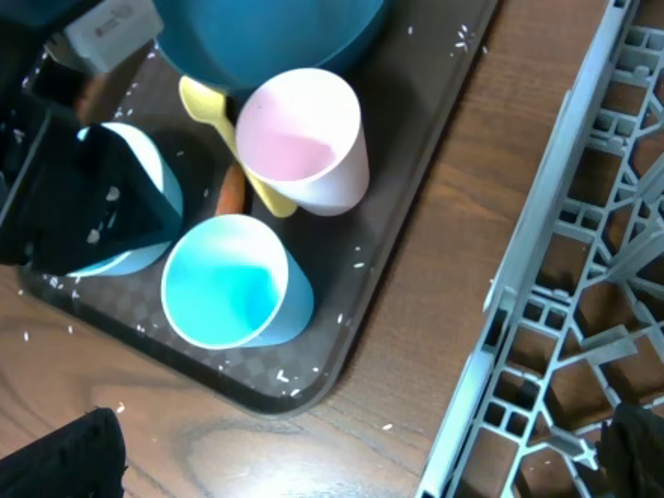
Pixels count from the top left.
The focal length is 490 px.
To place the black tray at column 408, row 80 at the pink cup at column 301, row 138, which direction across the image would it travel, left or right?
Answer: left
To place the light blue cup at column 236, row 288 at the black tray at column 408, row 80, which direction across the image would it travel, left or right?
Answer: right
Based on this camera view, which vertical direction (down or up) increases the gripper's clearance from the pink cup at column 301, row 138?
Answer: down
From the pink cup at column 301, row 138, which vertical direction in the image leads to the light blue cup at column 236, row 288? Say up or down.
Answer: down
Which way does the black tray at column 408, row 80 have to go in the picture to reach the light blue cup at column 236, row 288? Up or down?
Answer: down
